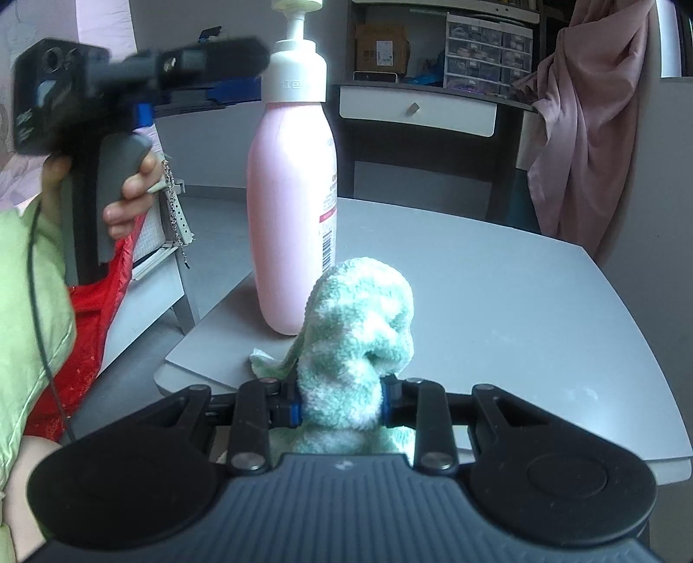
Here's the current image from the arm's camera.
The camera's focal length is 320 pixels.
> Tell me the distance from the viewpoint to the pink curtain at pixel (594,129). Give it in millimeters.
740 millimeters, roughly.
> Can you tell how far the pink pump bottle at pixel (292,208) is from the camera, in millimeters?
189 millimeters from the camera.
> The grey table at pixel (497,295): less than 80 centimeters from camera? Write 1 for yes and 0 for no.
1
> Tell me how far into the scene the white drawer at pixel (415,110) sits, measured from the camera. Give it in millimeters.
Depth: 998 millimeters.
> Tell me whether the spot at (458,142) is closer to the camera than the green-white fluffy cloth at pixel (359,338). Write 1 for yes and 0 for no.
0
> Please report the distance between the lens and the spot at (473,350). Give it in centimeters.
Estimated at 24.3 centimeters.
